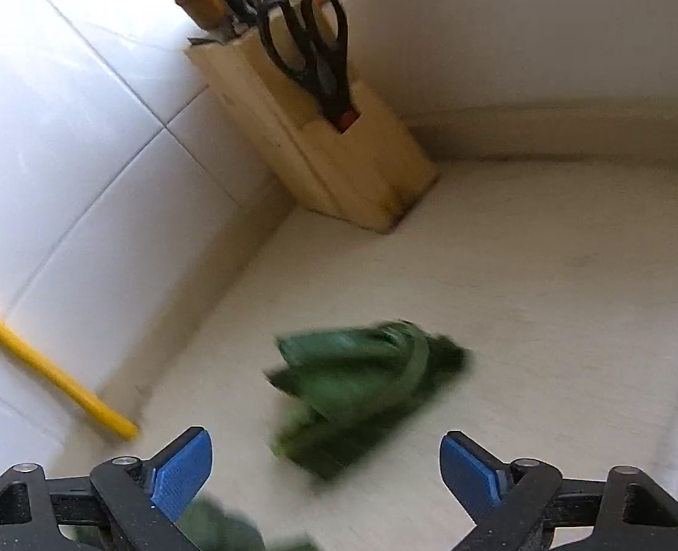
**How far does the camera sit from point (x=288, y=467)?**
About 28.4 centimeters.

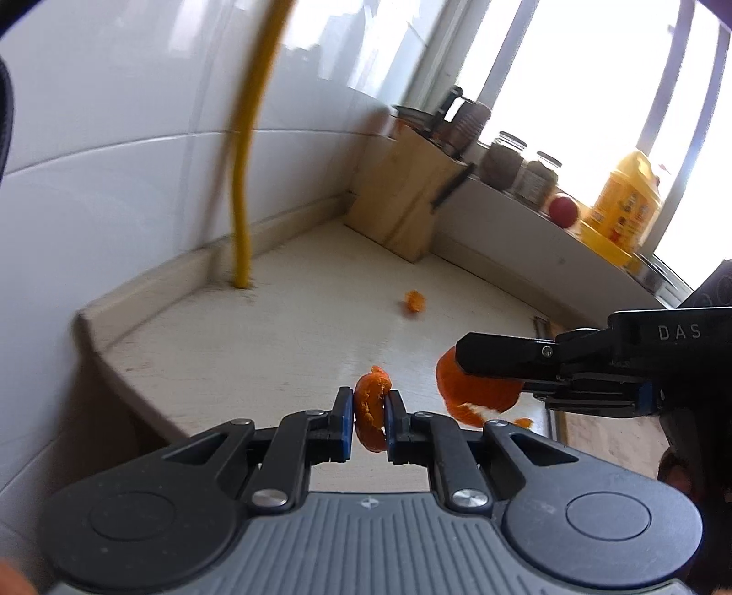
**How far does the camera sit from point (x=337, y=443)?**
About 9.2 centimeters.

